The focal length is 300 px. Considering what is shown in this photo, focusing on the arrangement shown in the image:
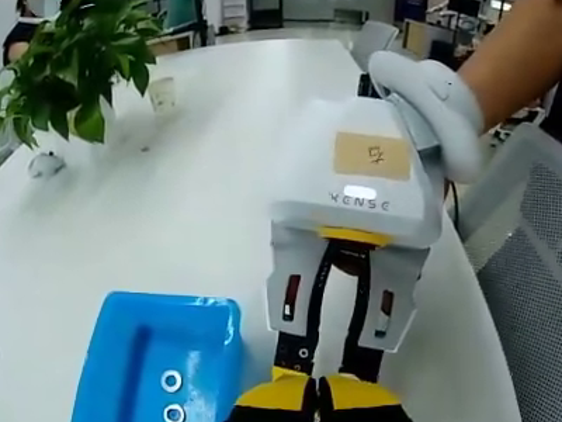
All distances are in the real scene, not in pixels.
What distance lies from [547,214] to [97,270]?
20.31 inches

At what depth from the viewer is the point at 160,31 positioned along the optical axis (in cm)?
44.2

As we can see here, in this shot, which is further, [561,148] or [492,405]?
[561,148]

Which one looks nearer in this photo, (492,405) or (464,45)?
(492,405)

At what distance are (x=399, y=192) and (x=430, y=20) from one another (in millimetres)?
6004

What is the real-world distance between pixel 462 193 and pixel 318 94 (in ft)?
1.474

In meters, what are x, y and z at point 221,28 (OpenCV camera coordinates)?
(-1.338, -3.832, 5.315)

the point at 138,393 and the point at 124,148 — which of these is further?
the point at 124,148

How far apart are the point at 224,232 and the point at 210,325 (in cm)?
13.0

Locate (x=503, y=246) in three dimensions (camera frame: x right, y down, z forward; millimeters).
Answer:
(268, 37, 284)

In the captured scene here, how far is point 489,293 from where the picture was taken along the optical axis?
11.57 inches

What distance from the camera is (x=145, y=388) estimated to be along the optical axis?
0.199 meters

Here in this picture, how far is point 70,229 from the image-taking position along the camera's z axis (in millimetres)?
365

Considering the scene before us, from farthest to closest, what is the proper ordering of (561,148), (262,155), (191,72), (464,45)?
1. (464,45)
2. (191,72)
3. (262,155)
4. (561,148)

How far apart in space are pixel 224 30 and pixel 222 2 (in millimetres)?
650

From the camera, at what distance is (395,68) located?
0.144 metres

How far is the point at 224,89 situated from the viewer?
0.746 meters

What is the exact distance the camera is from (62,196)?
436 millimetres

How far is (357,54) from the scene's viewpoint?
1046mm

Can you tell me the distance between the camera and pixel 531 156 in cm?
23.9

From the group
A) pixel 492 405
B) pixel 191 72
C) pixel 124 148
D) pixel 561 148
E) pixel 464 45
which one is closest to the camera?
pixel 492 405

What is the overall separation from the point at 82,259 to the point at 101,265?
0.042 metres

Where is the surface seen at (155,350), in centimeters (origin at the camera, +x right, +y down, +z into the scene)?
(-11.6, 12.0, 22.7)
